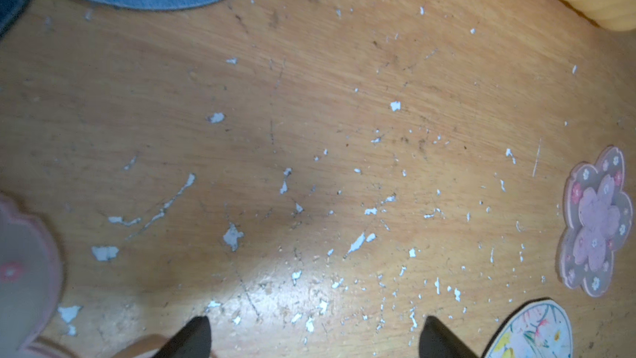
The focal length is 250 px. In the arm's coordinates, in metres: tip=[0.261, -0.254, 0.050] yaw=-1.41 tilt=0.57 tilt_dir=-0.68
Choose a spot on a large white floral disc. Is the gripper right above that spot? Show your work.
Large white floral disc: pixel (532, 348)
Going straight down, the gripper lands at: (272, 281)
Offset right in the image ≈ 0.254 m
Offset up in the image ≈ -0.111 m
Image right, in the arm's axes = (cos(yaw), sin(yaw)) = (cos(-1.41), sin(-1.41)) = (0.160, -0.987)
Image up, in the arm's axes = (-sin(yaw), cos(yaw)) = (0.987, 0.160)
Move = offset right × image right + offset up × image up = 0.254 × (0.160, -0.987) + (-0.111) × (0.987, 0.160) = (-0.069, -0.268) m
New position = tip + move = (0.261, -0.254) + (-0.069, -0.268) = (0.192, -0.522) m
Distance to move = √((-0.069)² + (-0.268)²) = 0.277 m
Lined up (within 0.02 m)? 0.277 ≥ 0.02, so no
